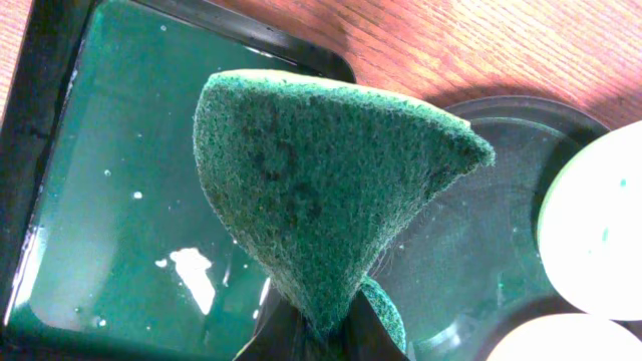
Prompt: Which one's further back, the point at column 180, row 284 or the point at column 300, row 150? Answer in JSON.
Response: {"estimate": "point at column 180, row 284"}

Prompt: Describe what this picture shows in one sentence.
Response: A dark gripper pinches a bent, fuzzy dark green sponge-like pad above a dark green tray, a dark round item and white rounded objects on a reddish-brown wooden surface.

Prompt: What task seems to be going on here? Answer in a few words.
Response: Picking up or moving a sponge

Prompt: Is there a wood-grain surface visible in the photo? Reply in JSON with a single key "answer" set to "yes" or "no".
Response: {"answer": "yes"}

